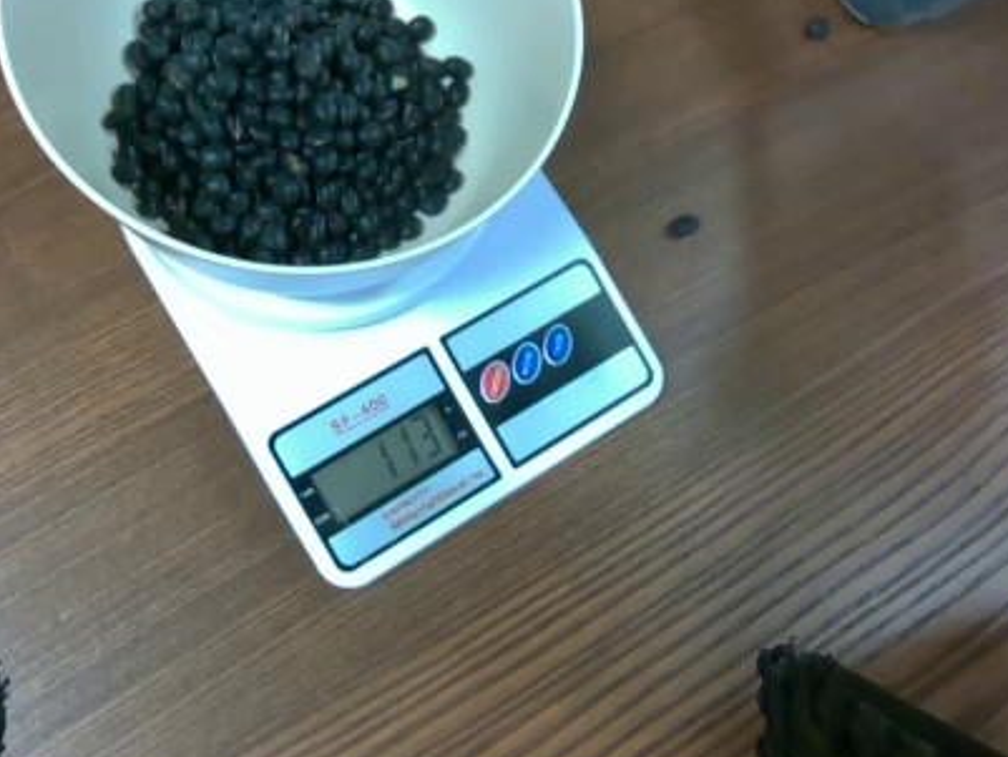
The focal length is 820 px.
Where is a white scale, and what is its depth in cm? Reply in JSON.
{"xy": [405, 413], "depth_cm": 29.5}
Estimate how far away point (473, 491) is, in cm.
29.7
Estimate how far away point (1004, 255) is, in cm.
36.8
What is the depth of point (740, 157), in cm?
36.1
